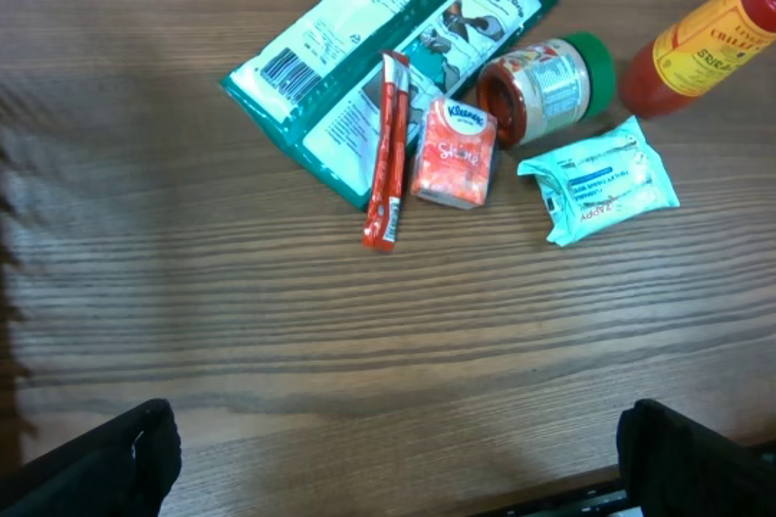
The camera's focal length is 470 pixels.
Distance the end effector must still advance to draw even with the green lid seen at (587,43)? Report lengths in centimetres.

About 30.6 centimetres

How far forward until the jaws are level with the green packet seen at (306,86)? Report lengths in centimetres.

About 29.5 centimetres

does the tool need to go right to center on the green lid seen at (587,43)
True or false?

True

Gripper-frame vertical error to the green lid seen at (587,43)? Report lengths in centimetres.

6.5 centimetres up

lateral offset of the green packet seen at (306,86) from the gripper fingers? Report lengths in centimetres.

7.3 centimetres left

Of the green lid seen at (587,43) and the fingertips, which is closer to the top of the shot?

The green lid seen at (587,43)

